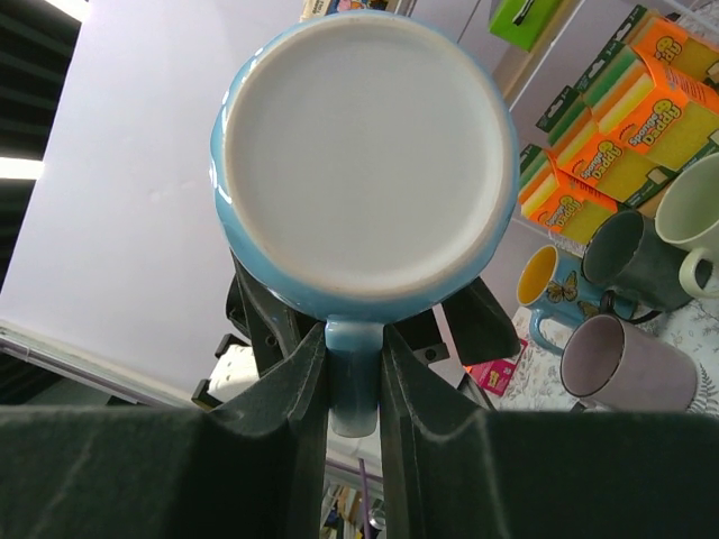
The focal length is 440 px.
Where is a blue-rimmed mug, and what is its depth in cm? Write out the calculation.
Location: (363, 171)
Endpoints: (252, 274), (511, 128)
Apparent size = √((511 − 252)² + (274 − 128)²) = 297 px
True size ≈ 7.3 cm
Depth = focal length × true size / apparent size = 440 × 7.3 / 297 = 10.8 cm
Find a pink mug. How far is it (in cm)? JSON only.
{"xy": [618, 367], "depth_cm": 39.8}
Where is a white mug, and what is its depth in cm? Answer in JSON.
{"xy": [688, 213], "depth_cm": 41.9}
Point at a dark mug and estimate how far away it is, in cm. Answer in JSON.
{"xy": [630, 272], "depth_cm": 44.1}
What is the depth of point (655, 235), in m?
0.433
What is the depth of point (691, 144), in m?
0.484
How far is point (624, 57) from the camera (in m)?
0.486
